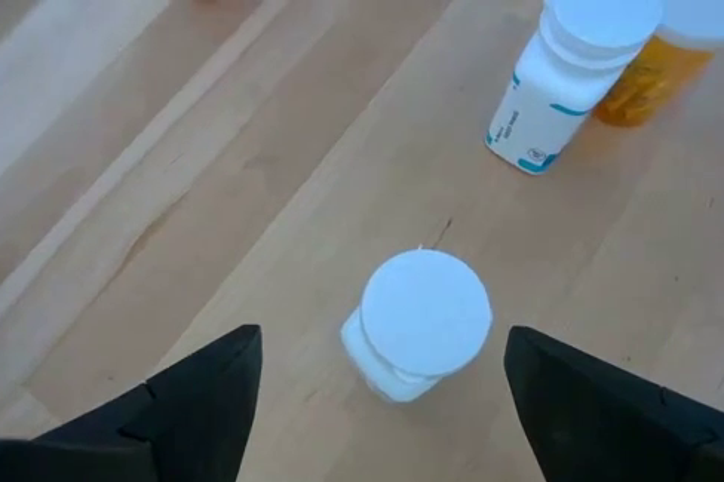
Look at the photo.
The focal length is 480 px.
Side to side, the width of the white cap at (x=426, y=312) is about 39mm.
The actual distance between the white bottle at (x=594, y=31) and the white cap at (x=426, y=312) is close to 123mm.
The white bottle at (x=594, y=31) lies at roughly 173mm from the camera.
